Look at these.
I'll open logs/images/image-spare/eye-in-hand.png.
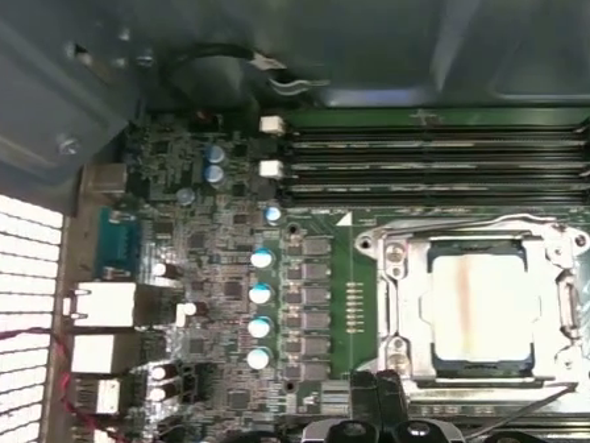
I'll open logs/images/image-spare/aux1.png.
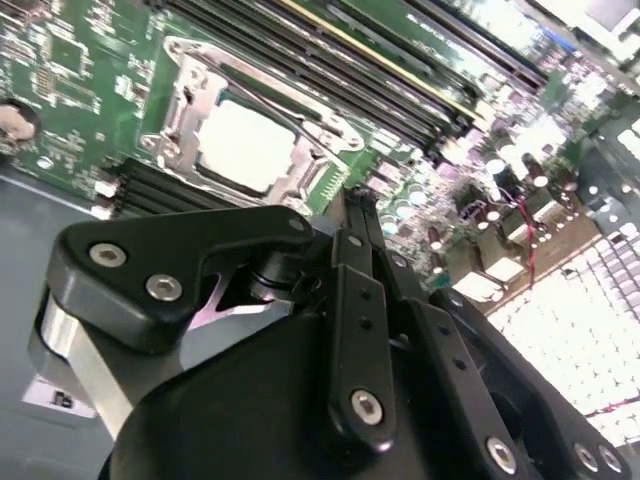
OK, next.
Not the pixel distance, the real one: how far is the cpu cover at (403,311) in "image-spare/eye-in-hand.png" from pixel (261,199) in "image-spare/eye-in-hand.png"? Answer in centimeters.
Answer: around 7.6 centimeters
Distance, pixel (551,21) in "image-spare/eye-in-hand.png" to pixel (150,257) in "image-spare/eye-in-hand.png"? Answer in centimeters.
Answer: around 18.8 centimeters
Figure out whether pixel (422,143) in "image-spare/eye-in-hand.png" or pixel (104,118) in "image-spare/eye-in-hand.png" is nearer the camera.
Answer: pixel (104,118) in "image-spare/eye-in-hand.png"
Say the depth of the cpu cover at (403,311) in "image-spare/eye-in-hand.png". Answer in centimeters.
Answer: around 21.7 centimeters
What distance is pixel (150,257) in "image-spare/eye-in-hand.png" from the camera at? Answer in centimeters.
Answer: around 24.0 centimeters
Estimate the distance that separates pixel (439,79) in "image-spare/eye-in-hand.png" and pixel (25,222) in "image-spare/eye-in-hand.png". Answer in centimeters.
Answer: around 16.7 centimeters
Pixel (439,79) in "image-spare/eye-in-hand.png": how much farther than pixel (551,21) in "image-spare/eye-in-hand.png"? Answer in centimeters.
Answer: around 4.9 centimeters
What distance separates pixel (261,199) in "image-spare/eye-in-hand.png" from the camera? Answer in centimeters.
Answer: around 22.2 centimeters
